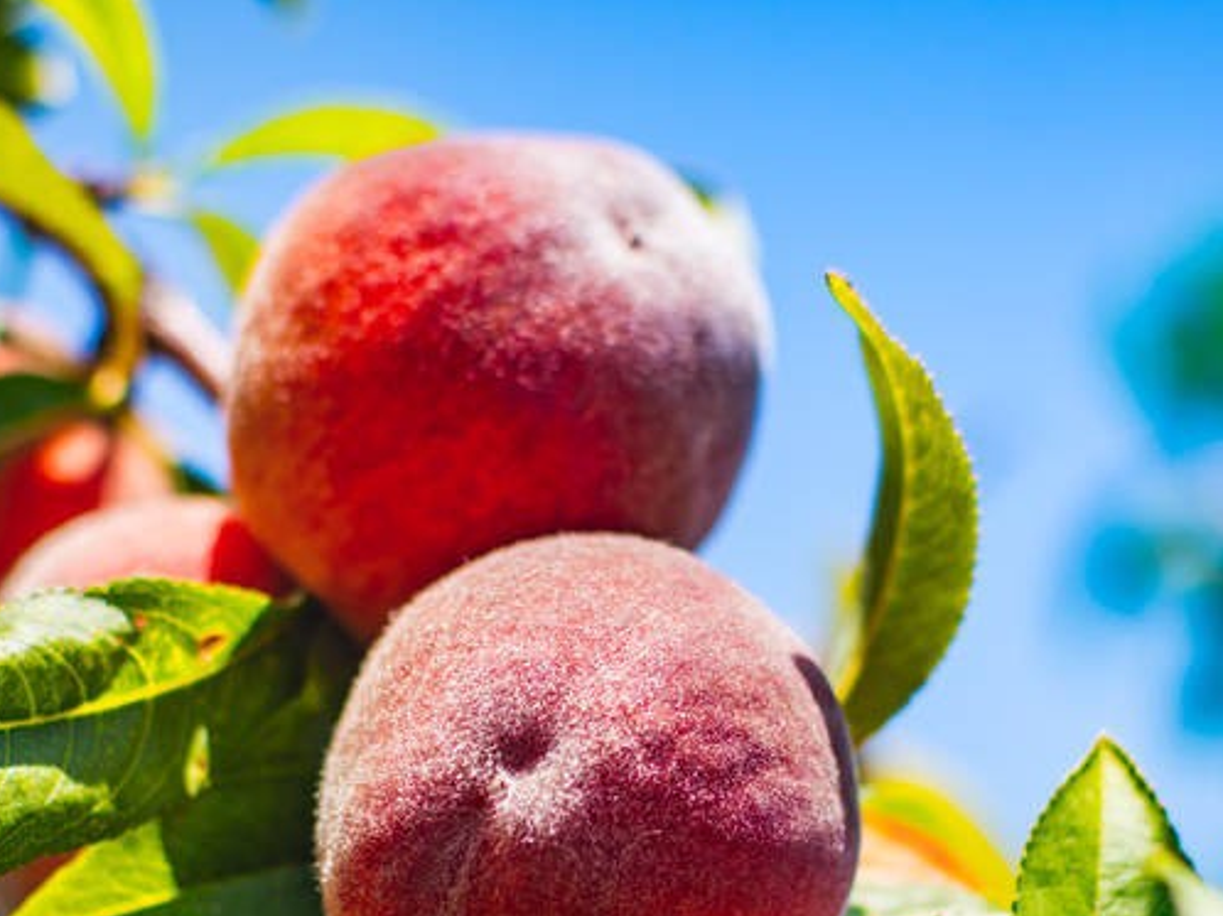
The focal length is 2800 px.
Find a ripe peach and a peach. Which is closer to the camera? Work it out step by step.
Ripe peach: pixel (487, 362), depth: about 38.3 cm
Peach: pixel (580, 794), depth: about 32.9 cm
Depths: 32.9 < 38.3
Answer: peach
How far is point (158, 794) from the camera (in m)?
0.369
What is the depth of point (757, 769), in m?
0.336
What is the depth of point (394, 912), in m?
0.336
